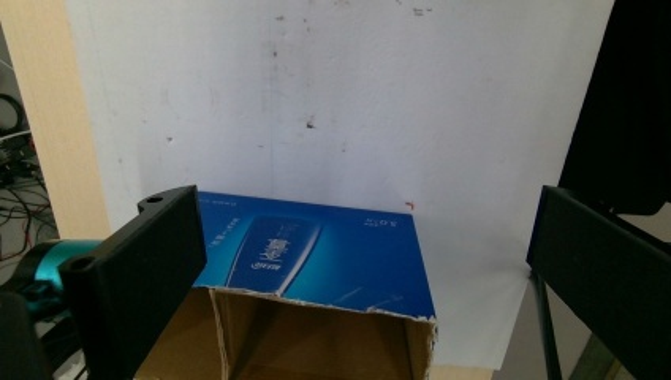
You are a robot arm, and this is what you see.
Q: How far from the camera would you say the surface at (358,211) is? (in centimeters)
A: Roughly 36.7 centimeters
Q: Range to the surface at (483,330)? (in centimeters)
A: Roughly 41.8 centimeters
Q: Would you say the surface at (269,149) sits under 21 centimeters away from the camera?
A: No
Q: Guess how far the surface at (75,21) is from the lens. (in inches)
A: Roughly 13.2 inches
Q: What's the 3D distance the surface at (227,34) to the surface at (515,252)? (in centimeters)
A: Roughly 37.5 centimeters
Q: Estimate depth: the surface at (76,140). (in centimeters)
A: Roughly 38.8 centimeters
